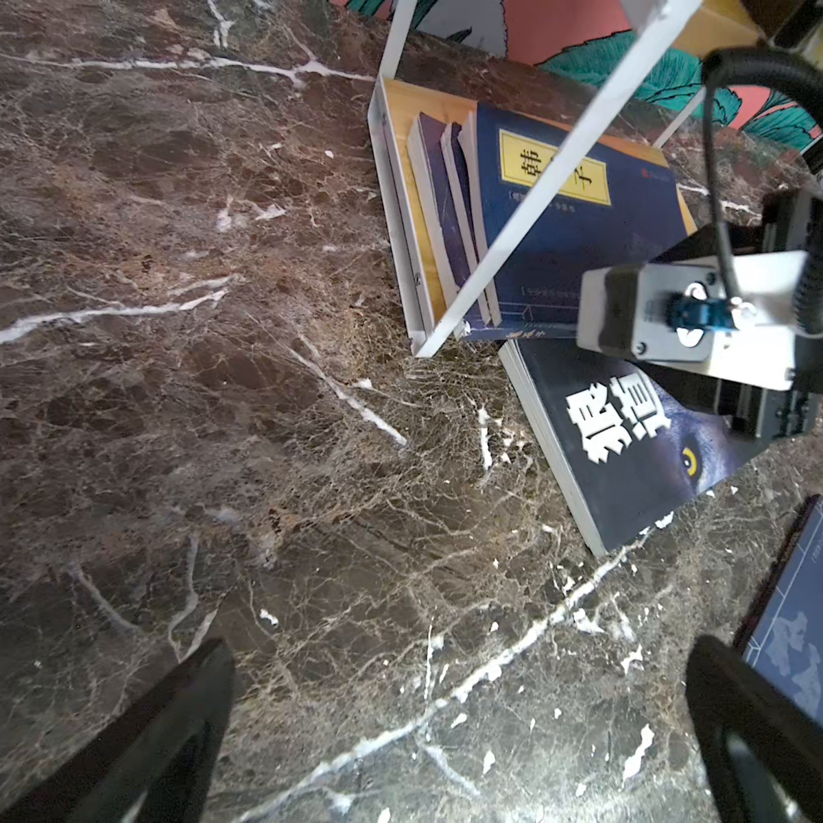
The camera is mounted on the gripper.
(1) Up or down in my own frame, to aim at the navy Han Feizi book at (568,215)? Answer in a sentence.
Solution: For the fingers to point right at the navy Han Feizi book at (568,215), the wrist-cam view says move up.
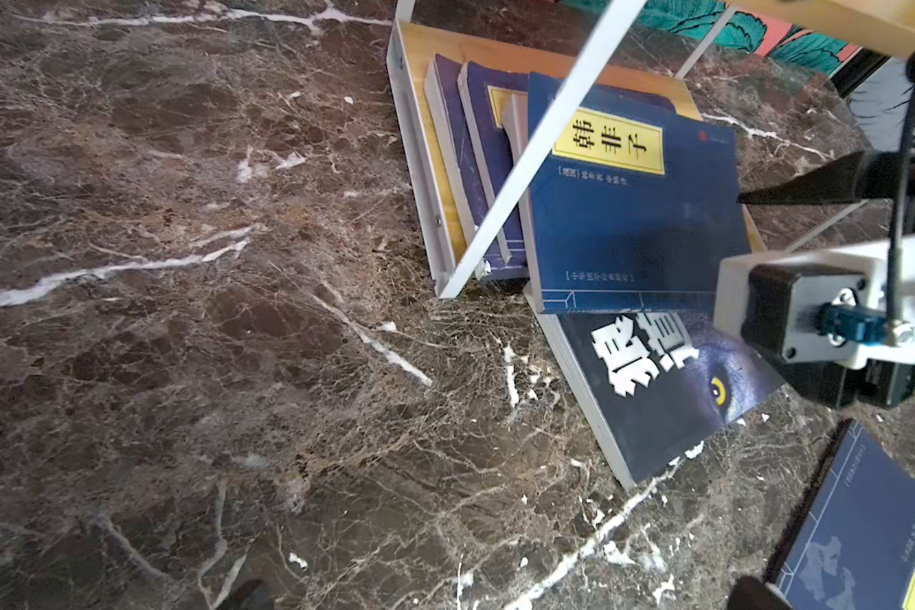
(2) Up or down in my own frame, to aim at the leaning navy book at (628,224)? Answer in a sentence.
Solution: For the fingers to point right at the leaning navy book at (628,224), the wrist-cam view says move up.
